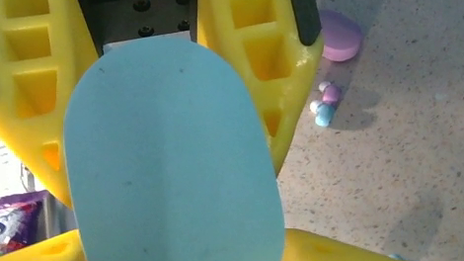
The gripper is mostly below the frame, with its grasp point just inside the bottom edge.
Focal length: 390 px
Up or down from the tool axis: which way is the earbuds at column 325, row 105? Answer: down
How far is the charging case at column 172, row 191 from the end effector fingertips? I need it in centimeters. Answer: 2.7
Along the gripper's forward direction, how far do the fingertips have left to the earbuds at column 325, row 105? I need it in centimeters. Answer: 25.1
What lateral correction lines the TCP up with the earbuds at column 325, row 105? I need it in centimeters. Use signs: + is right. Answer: 12.8
